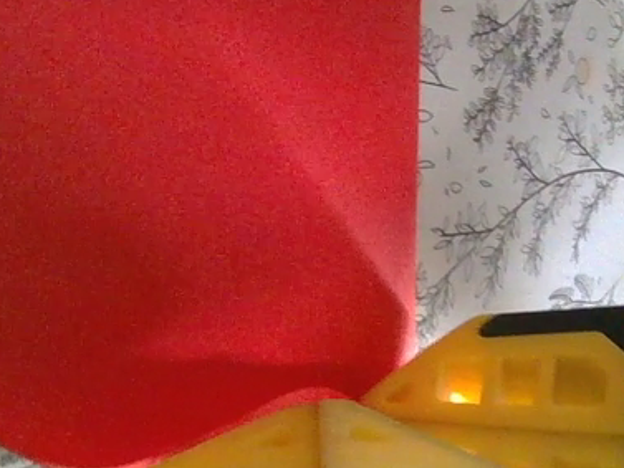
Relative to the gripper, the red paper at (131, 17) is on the left.
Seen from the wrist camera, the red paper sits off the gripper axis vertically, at 5.4 centimetres up.
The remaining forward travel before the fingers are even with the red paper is 3.4 centimetres.
